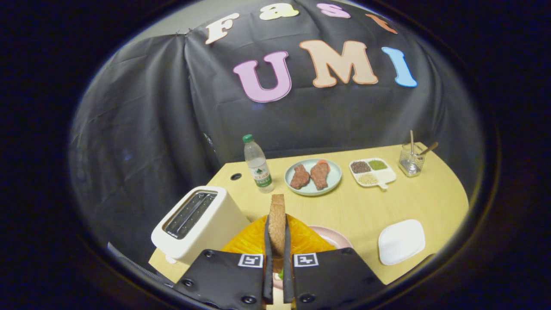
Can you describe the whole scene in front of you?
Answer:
You are facing a light wooden table with a white toaster, a plastic bottle, a plate with two brown pieces of what looks like meat, a divided dish of seasonings and a clear container of utensils. Your gripper is holding what appears to be a slice of bread above a pink plate. Behind the table hangs a black cloth with large colourful letters on it, including the word UMI.
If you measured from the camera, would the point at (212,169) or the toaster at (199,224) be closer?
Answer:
the toaster at (199,224)
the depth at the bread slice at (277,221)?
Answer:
about 12.0 cm
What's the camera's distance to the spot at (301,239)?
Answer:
about 9.3 cm
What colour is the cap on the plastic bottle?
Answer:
The bottle's cap is green.
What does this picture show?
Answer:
It shows your gripper holding what looks like a slice of bread over a table set with a toaster, a bottle, and plates and dishes of food.
